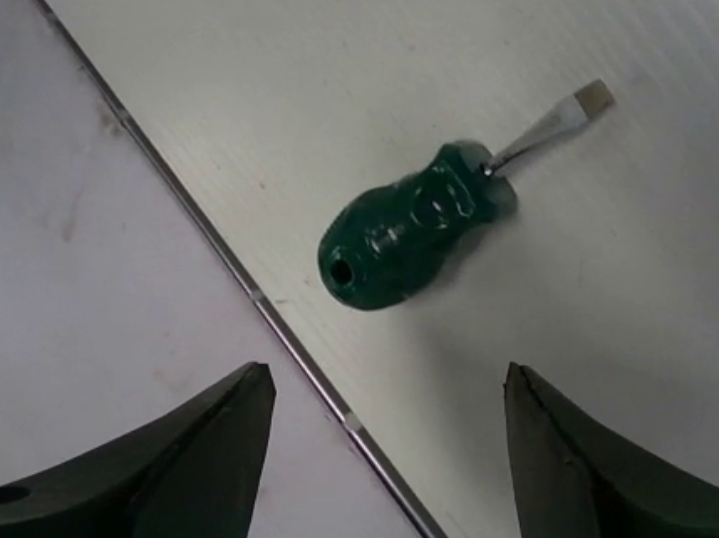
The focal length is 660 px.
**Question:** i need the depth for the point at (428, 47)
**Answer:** Estimated at 189 mm.

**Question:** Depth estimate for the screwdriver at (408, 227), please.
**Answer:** Its depth is about 180 mm.

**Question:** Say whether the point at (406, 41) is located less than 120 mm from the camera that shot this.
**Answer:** No.

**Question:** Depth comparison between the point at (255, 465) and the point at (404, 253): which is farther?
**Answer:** the point at (404, 253)

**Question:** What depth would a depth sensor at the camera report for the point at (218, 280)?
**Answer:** 281 mm from the camera.

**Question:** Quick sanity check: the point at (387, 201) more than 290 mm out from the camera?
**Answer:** No.

